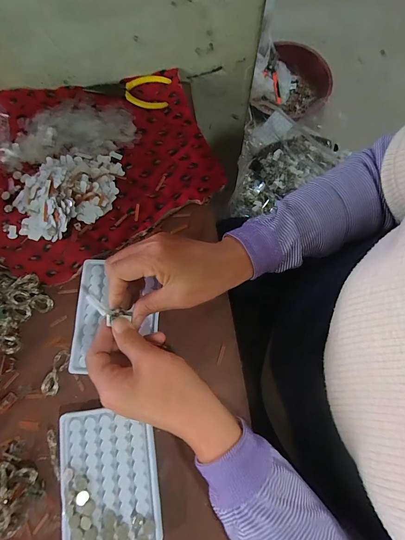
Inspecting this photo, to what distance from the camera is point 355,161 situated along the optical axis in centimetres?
34.0

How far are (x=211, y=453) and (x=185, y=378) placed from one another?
0.06 metres

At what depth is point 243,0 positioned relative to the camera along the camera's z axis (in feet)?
1.15

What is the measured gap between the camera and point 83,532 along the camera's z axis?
0.919ft

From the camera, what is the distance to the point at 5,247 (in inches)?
14.13

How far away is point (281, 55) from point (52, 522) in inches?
62.96

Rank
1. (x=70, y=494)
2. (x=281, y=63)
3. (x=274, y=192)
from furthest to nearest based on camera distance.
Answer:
1. (x=281, y=63)
2. (x=274, y=192)
3. (x=70, y=494)

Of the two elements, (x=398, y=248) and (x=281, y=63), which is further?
(x=281, y=63)

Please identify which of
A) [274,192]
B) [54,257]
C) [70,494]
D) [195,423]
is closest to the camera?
[195,423]

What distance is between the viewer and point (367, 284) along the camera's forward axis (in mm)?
243

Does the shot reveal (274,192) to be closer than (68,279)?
No

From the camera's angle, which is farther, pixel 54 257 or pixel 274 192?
pixel 274 192

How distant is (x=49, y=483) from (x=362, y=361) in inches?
13.21

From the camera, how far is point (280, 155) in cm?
96.1

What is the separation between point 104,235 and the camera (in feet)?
1.19

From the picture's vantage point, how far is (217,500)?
8.89 inches

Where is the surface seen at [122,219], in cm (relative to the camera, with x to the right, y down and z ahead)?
(-10.1, -6.4, 36.7)

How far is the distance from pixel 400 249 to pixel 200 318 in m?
0.21

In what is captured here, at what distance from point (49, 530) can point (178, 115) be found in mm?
510

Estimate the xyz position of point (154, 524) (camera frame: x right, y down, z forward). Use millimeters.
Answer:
(-47, 246, 281)

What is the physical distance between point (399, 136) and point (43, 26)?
423mm

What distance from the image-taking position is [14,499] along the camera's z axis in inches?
11.59

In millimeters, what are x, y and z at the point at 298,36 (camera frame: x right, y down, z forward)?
(484, -1174, 1464)
